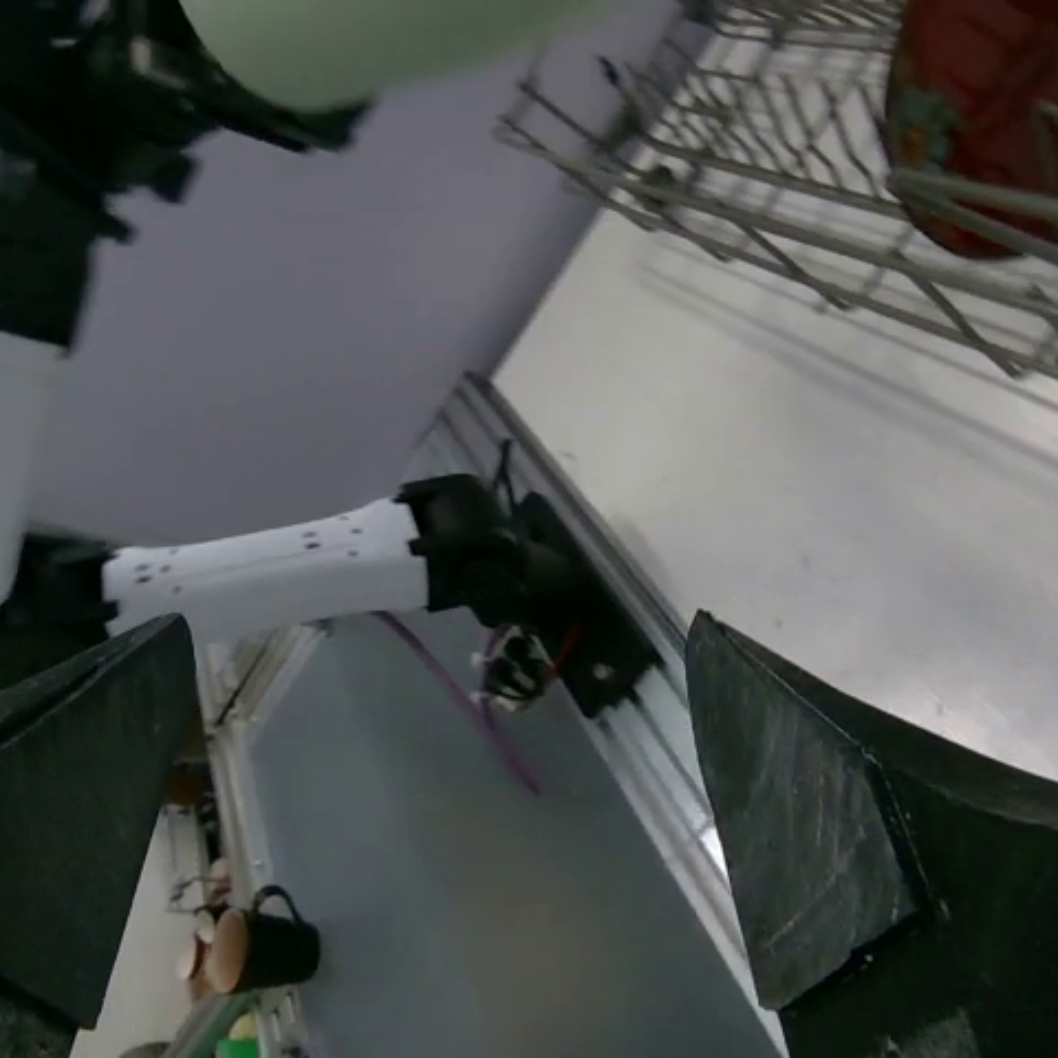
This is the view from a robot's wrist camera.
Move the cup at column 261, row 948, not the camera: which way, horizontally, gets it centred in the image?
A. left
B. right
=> B. right
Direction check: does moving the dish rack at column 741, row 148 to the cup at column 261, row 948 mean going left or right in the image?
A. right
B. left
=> B. left
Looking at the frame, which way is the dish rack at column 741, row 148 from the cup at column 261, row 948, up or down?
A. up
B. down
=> A. up
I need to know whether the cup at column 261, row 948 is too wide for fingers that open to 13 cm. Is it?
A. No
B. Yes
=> A. No
